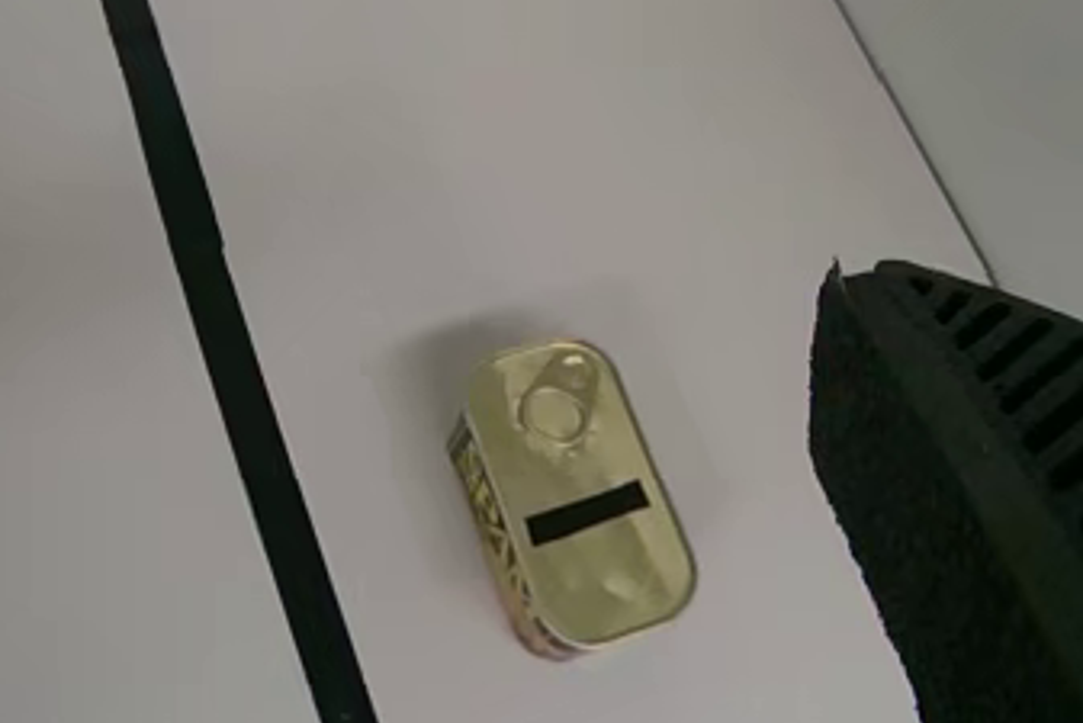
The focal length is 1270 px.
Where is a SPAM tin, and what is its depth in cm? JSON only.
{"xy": [573, 496], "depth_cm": 41.5}
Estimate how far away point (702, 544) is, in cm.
46.2
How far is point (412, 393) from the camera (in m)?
0.470
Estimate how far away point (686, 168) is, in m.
0.532
